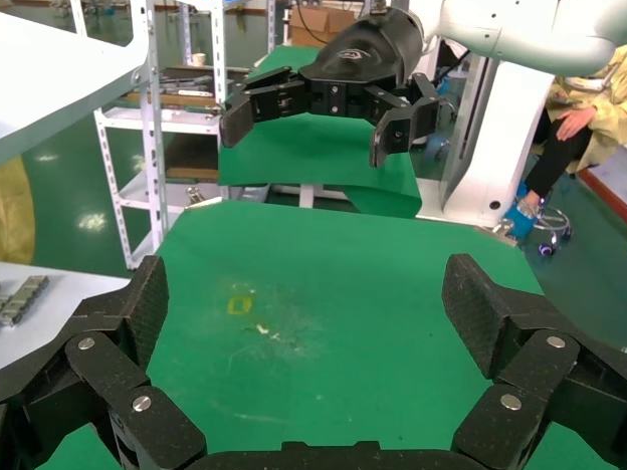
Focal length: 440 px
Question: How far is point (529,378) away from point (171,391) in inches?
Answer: about 16.9 inches

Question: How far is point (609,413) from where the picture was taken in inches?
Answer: about 4.0 inches

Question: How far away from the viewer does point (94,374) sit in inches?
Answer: about 3.6 inches

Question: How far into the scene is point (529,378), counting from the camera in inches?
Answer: about 3.8 inches

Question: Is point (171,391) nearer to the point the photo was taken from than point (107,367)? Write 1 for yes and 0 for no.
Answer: 0

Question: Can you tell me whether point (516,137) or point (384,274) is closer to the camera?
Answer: point (384,274)

